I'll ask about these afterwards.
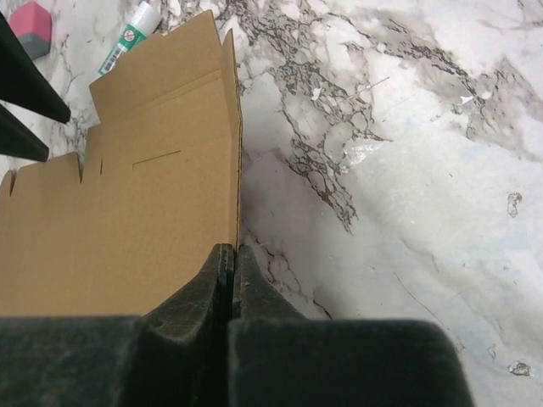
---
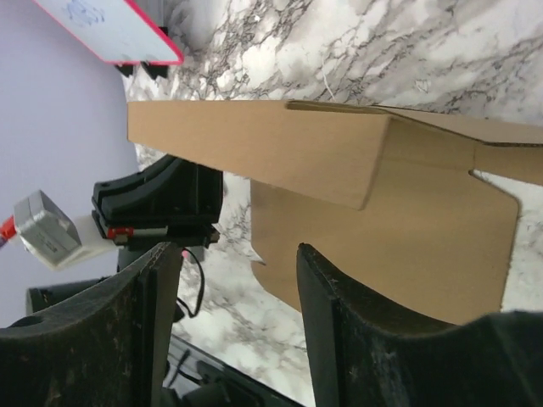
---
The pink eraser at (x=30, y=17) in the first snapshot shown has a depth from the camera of 355 millimeters.
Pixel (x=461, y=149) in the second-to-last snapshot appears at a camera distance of 204 millimeters.
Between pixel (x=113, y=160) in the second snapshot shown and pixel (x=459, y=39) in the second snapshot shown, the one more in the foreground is pixel (x=459, y=39) in the second snapshot shown.
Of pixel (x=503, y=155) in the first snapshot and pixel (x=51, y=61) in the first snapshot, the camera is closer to pixel (x=503, y=155) in the first snapshot.
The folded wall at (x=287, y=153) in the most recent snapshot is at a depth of 128 millimeters.
